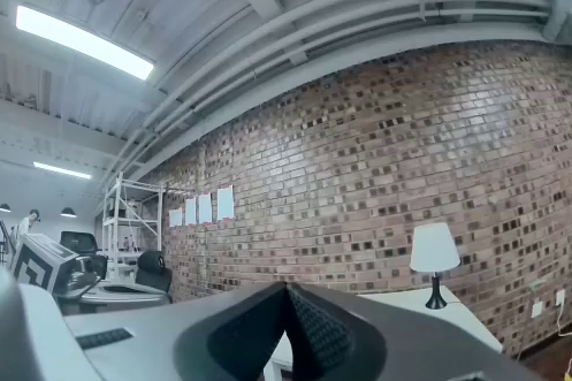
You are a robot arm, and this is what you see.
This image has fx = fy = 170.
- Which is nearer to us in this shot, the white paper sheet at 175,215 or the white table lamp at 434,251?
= white table lamp
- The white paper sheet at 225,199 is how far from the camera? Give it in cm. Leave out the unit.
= 148.0
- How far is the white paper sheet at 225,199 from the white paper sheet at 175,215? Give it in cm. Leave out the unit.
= 86.9
